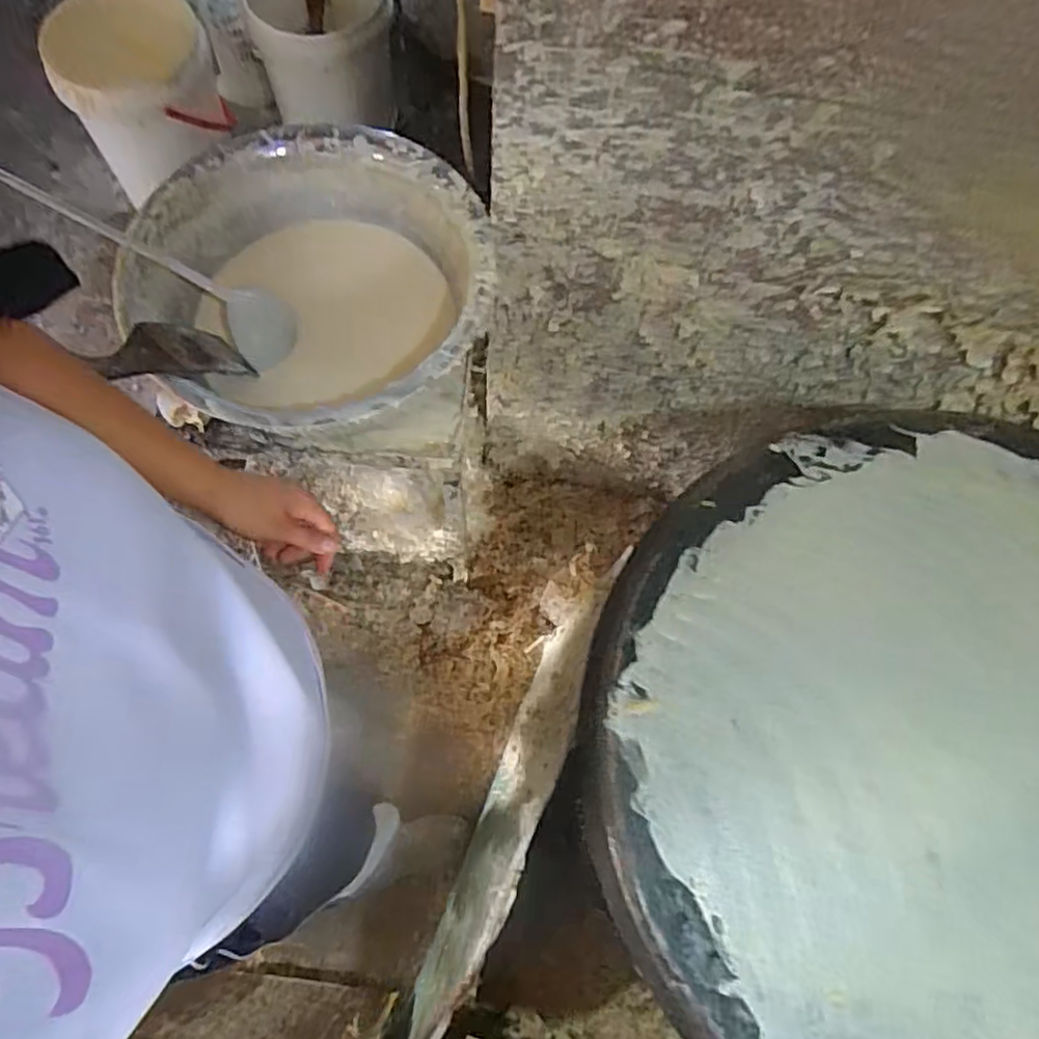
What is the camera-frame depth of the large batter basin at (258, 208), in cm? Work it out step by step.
Opposite edges: (113, 285), (495, 285)
Actual size across the line of sight ≈ 46.4 cm
Size in pixels = 495 - 113 = 382 px
Focal length ≈ 690 px
Depth = focal length · actual size / size in pixels = 690 · 46.4 / 382 = 83.8 cm
